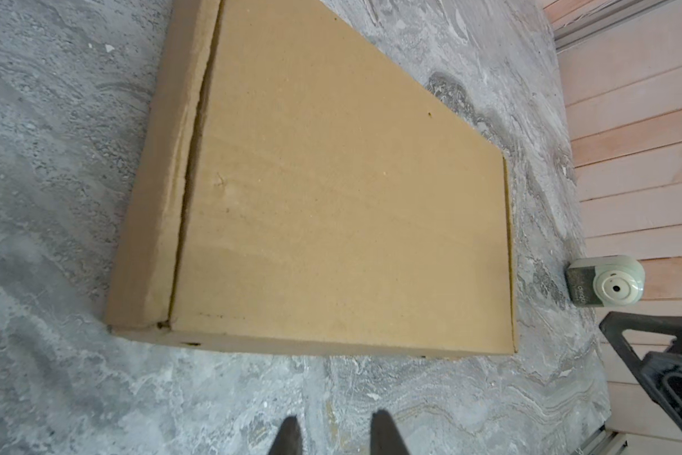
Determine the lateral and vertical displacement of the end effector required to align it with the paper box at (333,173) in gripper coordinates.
0.1 centimetres right, 2.2 centimetres up
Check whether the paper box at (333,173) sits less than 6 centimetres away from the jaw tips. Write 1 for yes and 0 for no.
0
